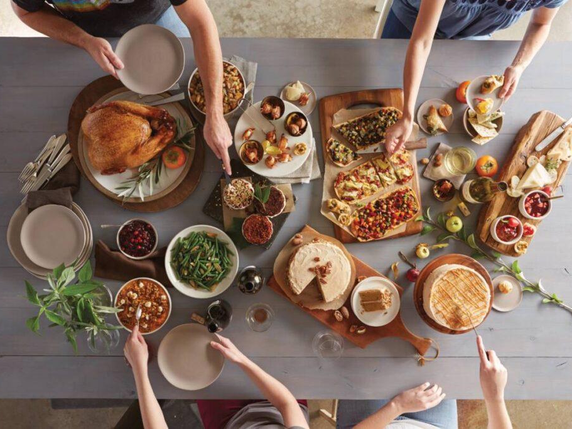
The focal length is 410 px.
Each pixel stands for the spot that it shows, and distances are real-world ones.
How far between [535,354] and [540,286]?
36 cm

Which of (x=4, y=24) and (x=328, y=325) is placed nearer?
(x=328, y=325)

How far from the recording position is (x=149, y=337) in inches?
81.6

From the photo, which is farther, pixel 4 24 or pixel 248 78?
pixel 4 24

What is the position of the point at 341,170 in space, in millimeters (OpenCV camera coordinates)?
(293, -234, 2172)

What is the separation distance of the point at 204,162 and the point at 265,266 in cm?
63

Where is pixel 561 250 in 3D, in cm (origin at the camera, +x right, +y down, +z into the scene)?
(148, 19, 223)

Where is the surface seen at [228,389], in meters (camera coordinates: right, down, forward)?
(-0.30, 0.91, 2.10)

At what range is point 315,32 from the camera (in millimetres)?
3496

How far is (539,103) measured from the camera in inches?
88.6

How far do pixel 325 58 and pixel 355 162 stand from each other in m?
0.59

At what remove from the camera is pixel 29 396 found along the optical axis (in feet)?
6.68

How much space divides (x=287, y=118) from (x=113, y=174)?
3.07 feet

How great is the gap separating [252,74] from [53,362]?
183 centimetres

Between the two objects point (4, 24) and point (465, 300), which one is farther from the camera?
point (4, 24)

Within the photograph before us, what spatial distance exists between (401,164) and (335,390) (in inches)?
48.5

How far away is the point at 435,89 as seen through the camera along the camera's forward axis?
7.34ft

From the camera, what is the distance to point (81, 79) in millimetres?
2147

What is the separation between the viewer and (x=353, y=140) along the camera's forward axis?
7.09ft

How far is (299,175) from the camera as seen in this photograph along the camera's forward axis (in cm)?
213

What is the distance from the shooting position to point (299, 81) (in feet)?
7.23
